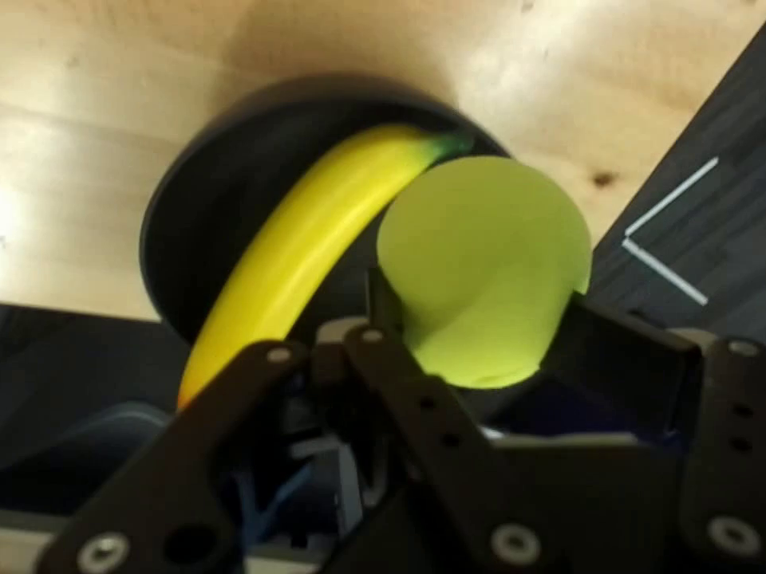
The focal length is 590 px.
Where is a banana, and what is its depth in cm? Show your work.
Location: (362, 172)
Endpoints: (268, 218), (325, 274)
Span in pixels = √((325 - 268)² + (274 - 218)²) = 80 px
Physical span ≈ 3.4 cm
Depth = focal length · physical span / span in pixels = 590 · 3.4 / 80 = 25.1 cm
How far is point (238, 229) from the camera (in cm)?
28.8
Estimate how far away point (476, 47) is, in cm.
26.0
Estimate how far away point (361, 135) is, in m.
0.260
